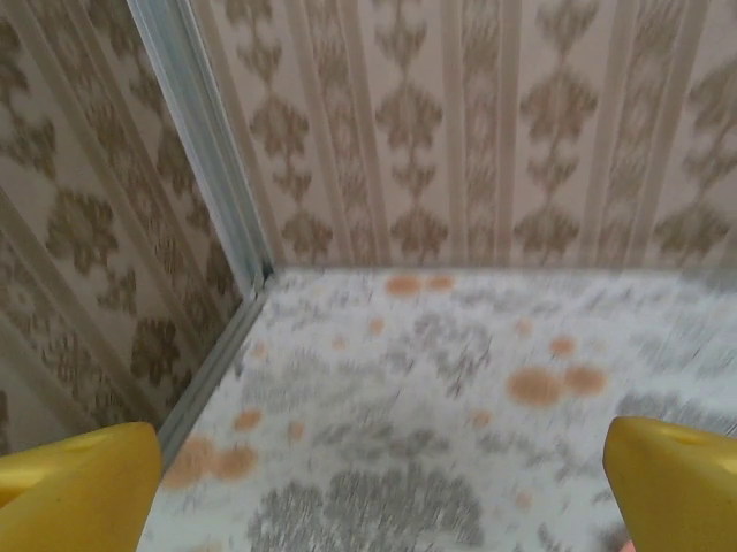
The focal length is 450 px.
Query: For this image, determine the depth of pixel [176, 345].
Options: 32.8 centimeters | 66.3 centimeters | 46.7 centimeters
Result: 46.7 centimeters
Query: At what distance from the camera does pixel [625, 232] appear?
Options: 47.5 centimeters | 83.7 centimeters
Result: 47.5 centimeters
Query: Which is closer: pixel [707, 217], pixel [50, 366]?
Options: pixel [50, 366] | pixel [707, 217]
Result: pixel [50, 366]
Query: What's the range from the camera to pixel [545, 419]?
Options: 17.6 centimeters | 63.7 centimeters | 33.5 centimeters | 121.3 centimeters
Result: 33.5 centimeters
